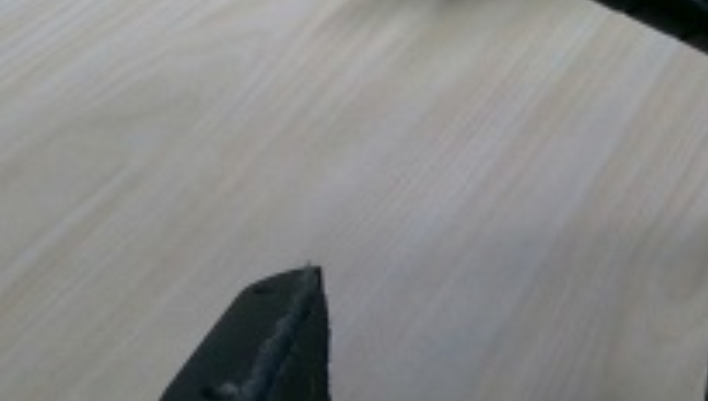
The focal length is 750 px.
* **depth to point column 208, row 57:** 26.8 cm
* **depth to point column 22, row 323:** 20.3 cm
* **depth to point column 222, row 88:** 25.8 cm
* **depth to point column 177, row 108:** 25.3 cm
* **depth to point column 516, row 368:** 17.8 cm
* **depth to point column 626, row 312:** 18.4 cm
